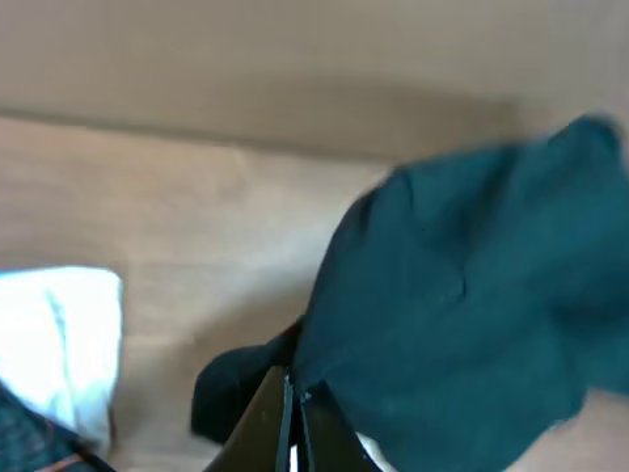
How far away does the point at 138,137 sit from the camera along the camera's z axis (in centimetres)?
55.4

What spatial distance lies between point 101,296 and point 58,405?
106 millimetres

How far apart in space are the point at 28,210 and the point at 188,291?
218 mm

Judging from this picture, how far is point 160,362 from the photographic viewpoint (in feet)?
1.508

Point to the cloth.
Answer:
(467,302)

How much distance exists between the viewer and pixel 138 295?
0.481 m

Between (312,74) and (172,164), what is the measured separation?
229mm

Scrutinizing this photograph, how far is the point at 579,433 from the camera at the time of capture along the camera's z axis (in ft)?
1.678

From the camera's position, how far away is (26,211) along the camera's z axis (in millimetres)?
494

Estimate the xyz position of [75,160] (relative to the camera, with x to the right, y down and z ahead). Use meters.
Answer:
(-0.305, -0.096, 0.528)

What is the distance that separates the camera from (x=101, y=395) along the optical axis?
406mm

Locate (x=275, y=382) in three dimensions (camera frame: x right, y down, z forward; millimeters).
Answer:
(-8, 28, 82)

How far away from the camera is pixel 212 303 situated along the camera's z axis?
1.617 ft

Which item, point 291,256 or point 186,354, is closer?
point 186,354

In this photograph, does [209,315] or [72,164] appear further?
[72,164]

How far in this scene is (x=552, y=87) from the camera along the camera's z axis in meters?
0.426

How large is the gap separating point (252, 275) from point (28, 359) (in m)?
0.241

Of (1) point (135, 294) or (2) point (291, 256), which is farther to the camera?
(2) point (291, 256)
